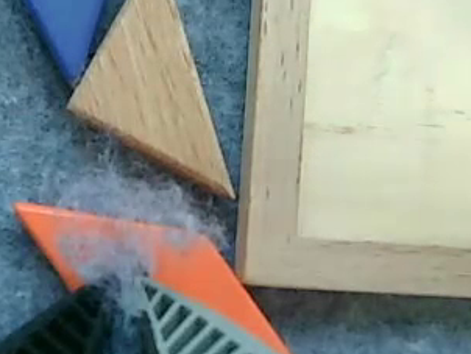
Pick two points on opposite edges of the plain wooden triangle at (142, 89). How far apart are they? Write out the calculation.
Physical span ≈ 2.4 cm
Opposite edges: (70, 111), (197, 73)
Span in pixels = √((197 − 70)² + (111 − 73)²) = 133 px
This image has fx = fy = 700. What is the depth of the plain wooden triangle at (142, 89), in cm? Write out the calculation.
Depth = focal length × physical span / span in pixels = 700 × 2.4 / 133 = 12.6 cm
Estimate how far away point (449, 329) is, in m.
0.139
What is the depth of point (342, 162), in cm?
13.6
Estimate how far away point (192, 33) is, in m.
0.136
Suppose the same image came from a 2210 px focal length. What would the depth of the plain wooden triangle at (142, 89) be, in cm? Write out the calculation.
Depth = focal length × physical span / span in pixels = 2210 × 2.4 / 133 = 39.9 cm
